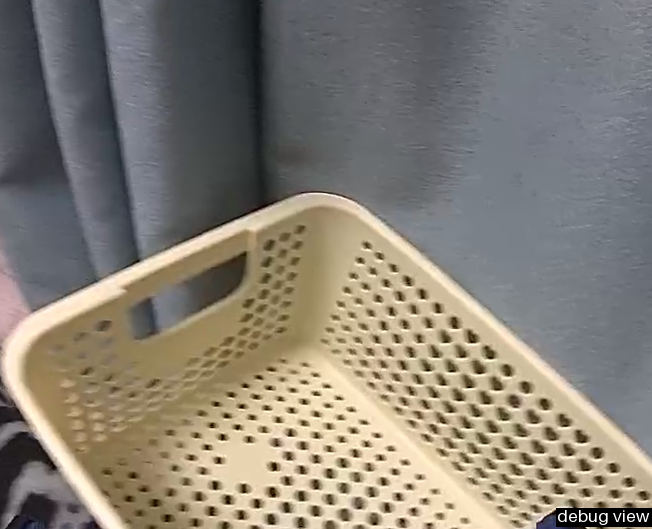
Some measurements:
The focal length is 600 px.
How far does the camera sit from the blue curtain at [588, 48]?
Approximately 192 millimetres
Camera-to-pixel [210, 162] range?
Approximately 272 millimetres
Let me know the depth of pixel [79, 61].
Approximately 229 millimetres
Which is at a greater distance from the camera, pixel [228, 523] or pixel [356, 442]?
Pixel [356, 442]
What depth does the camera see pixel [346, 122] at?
Approximately 272 millimetres
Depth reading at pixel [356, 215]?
Approximately 302 millimetres
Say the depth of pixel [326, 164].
Approximately 294 millimetres
